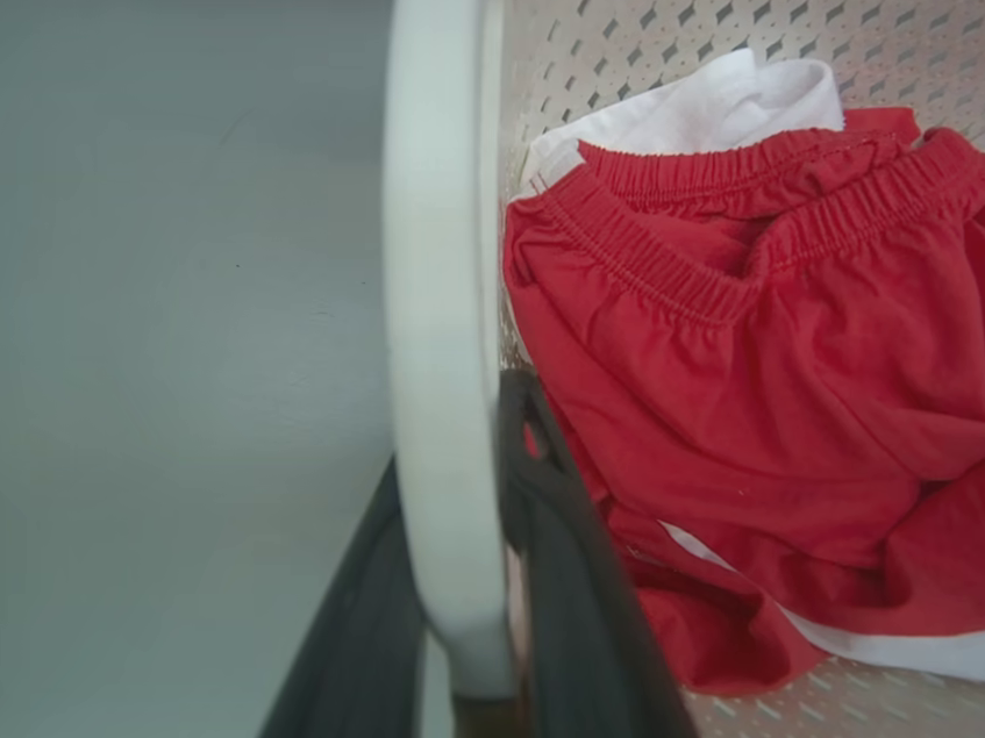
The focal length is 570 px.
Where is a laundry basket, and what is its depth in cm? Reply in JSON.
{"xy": [556, 15], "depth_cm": 15.2}
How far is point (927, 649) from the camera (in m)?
0.163
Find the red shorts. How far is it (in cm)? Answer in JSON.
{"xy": [835, 315], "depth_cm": 16.8}
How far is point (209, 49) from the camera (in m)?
0.236
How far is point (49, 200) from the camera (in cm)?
22.5
